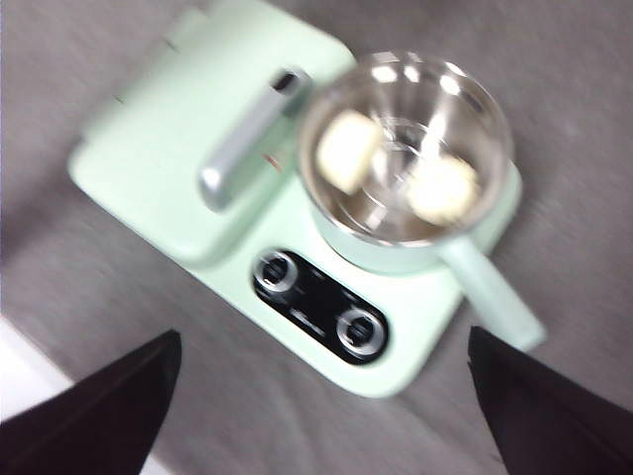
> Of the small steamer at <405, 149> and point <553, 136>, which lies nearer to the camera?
the small steamer at <405, 149>
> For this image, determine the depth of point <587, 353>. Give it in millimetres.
400 mm
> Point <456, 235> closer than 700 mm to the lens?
yes
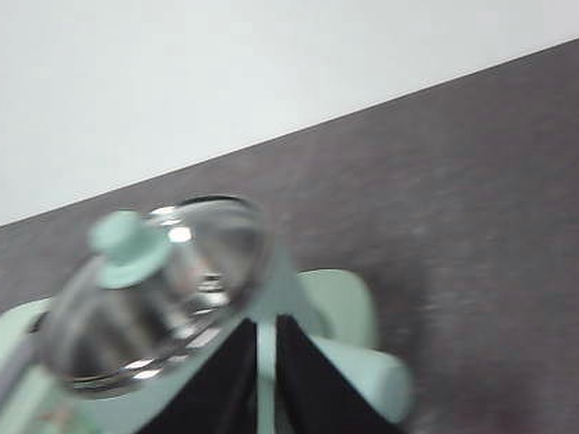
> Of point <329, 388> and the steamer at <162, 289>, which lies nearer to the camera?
point <329, 388>
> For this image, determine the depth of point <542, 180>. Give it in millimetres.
524 mm
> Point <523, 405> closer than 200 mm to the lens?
no
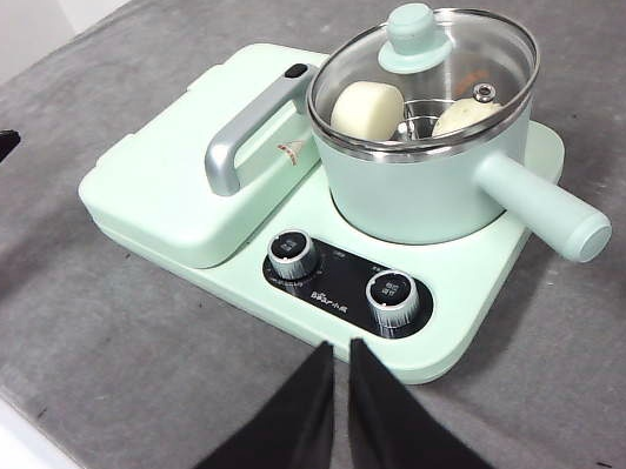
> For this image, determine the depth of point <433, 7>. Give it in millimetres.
711 mm
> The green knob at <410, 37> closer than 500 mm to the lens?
yes
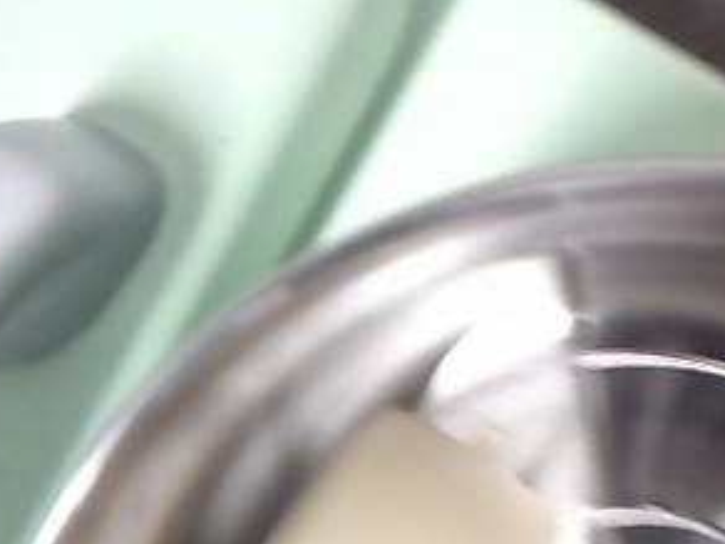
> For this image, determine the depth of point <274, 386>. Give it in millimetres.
137 mm
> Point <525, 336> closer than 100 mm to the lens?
no
